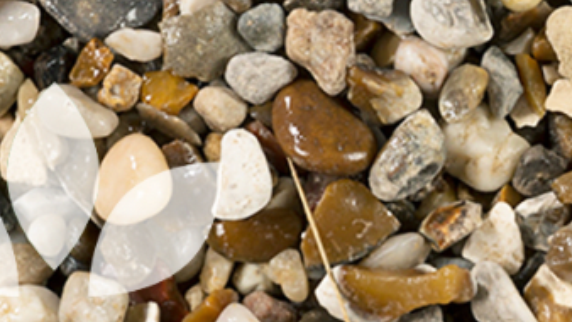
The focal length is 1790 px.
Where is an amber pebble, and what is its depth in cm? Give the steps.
Location: (403, 290)
Opposite edges: (342, 292), (473, 287)
Apparent span = √((473 - 342)² + (292 - 287)²) = 131 px
True span ≈ 1.9 cm
Depth = focal length × true span / apparent span = 1790 × 1.9 / 131 = 26.0 cm
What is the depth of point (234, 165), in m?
0.260
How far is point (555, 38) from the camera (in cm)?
25.5
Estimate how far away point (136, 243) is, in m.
0.264
